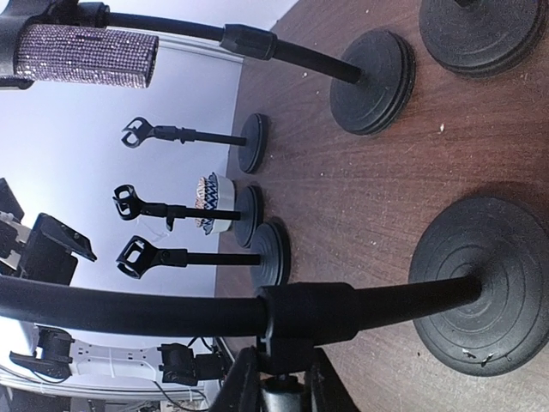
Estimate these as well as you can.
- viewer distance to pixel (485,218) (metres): 0.137
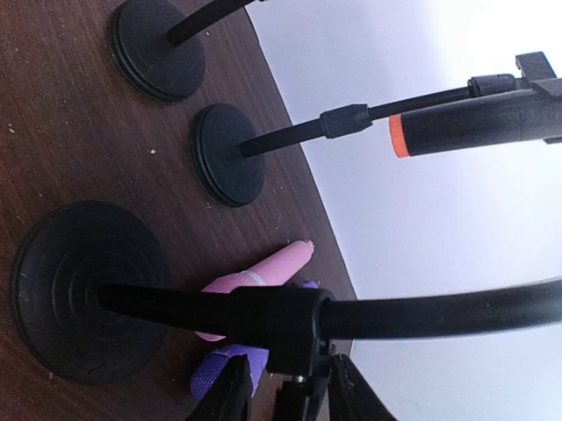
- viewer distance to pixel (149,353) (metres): 0.164
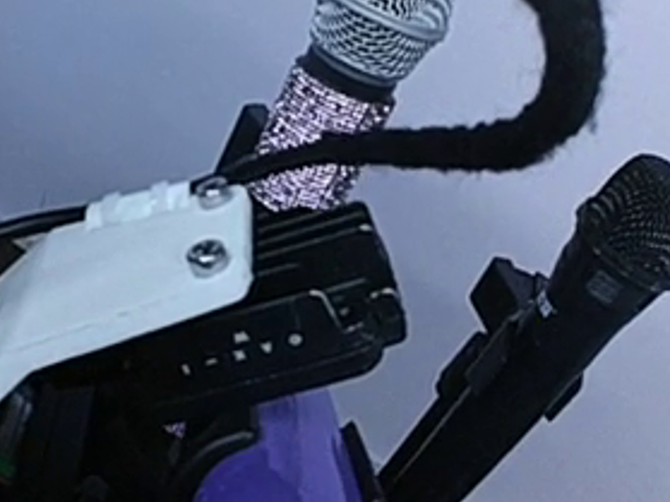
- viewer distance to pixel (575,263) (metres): 0.308
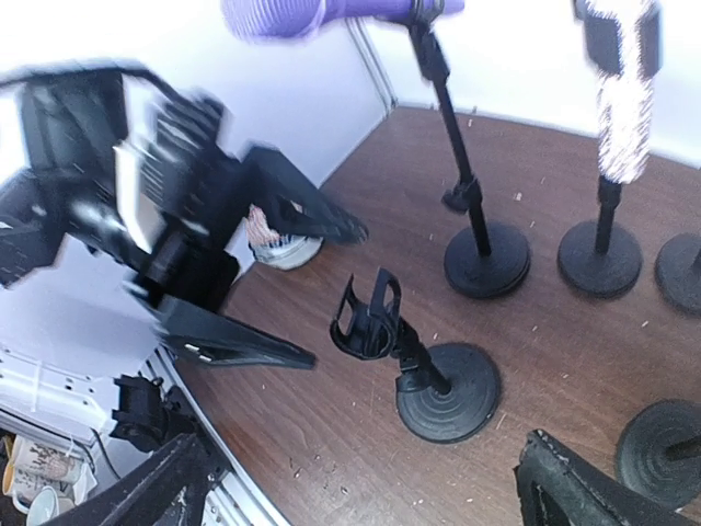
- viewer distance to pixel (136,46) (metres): 0.424
